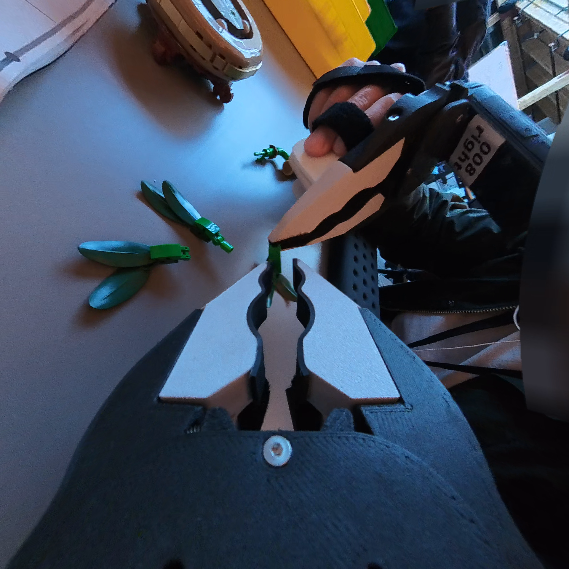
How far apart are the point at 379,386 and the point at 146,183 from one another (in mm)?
173

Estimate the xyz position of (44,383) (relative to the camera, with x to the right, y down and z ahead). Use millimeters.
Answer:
(-104, 43, 103)

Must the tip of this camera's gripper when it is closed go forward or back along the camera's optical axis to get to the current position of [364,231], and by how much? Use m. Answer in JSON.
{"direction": "forward", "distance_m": 0.197}

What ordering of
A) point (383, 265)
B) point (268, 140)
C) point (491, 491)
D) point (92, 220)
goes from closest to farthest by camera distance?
point (491, 491)
point (92, 220)
point (268, 140)
point (383, 265)

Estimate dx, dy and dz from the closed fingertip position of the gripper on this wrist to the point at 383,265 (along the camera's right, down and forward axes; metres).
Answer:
(0.205, -0.024, 0.340)

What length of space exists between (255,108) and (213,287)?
9.20 inches

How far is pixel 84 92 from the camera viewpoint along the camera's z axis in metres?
0.149

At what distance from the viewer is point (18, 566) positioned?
0.040 metres

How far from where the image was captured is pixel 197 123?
8.23 inches

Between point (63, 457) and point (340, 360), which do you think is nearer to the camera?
point (340, 360)

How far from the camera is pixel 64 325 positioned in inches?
4.43

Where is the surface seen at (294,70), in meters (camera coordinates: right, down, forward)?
(0.016, -0.352, 0.394)

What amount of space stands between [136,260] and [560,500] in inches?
15.85

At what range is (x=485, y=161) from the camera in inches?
6.41

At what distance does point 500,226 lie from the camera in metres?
0.166

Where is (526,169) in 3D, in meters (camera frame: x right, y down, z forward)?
(0.143, -0.067, 0.140)

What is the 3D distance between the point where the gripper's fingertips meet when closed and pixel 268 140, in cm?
20.3

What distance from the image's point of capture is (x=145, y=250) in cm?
14.0

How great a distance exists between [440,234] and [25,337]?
0.473 meters

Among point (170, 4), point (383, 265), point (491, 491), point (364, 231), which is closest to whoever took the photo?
point (491, 491)

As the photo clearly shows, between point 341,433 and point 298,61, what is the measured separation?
1.846ft

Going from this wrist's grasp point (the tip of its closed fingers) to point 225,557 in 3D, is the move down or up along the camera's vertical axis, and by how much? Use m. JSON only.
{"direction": "down", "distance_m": 0.058}

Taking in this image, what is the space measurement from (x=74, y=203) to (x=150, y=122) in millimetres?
91

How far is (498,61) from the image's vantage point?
8.816ft

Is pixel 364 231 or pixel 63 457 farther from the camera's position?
pixel 364 231

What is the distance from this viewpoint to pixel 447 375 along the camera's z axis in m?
0.336

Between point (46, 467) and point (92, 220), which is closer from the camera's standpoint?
point (46, 467)
